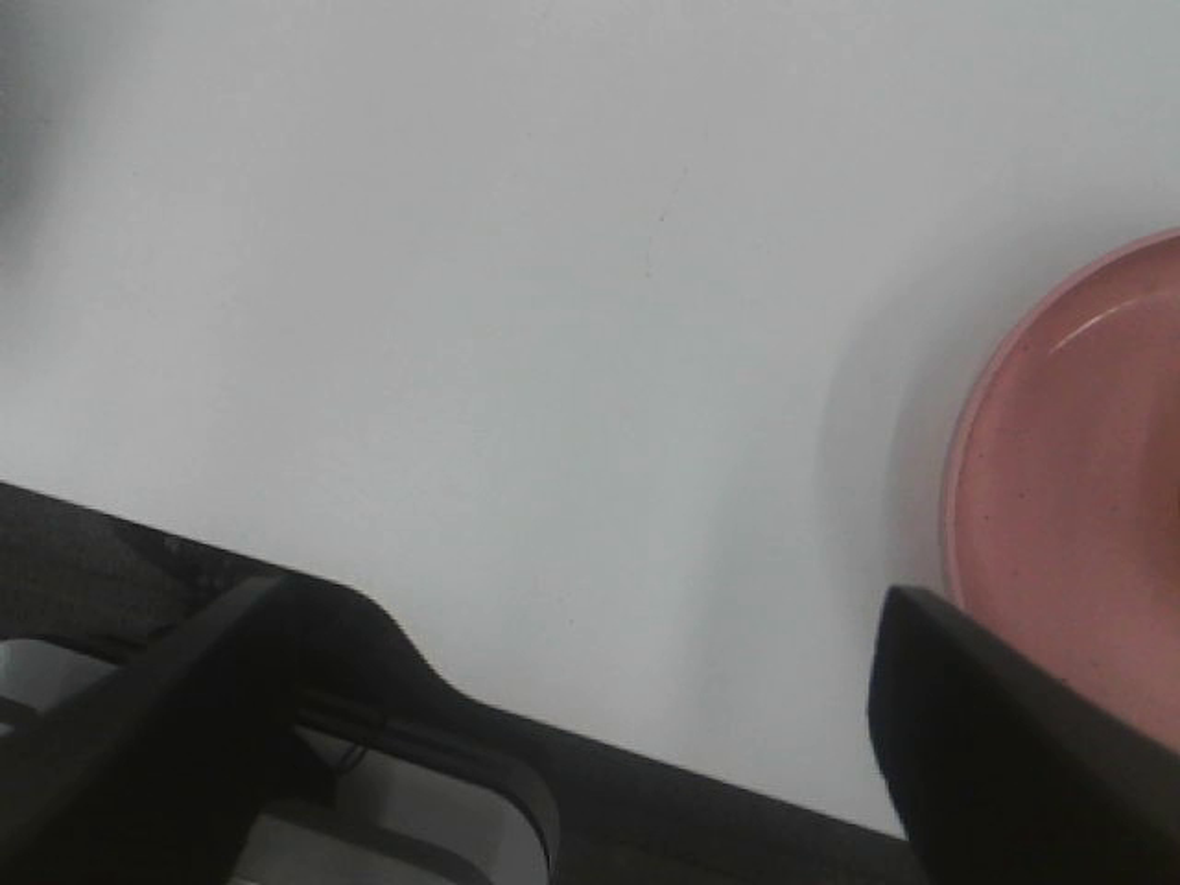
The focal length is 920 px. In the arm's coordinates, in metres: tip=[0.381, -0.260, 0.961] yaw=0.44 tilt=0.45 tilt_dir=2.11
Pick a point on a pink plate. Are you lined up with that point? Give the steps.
Pink plate: pixel (1062, 471)
Going straight down, the gripper lands at: (619, 573)
Gap right in the image ≈ 0.144 m
Gap up in the image ≈ 0.035 m
Image right, in the arm's axes = (cos(yaw), sin(yaw)) = (cos(0.44), sin(0.44)) = (0.905, 0.426)
Image up, in the arm's axes = (-sin(yaw), cos(yaw)) = (-0.426, 0.905)
Move = gap right · image right + gap up · image up = 0.144 · (0.905, 0.426) + 0.035 · (-0.426, 0.905) = (0.115, 0.093) m
Goal = tip + move = (0.381, -0.260) + (0.115, 0.093) = (0.496, -0.167) m
Length of the move = √(0.115² + 0.093²) = 0.148 m
Lined up (within 0.02 m)? 0.148 ≥ 0.02, so no
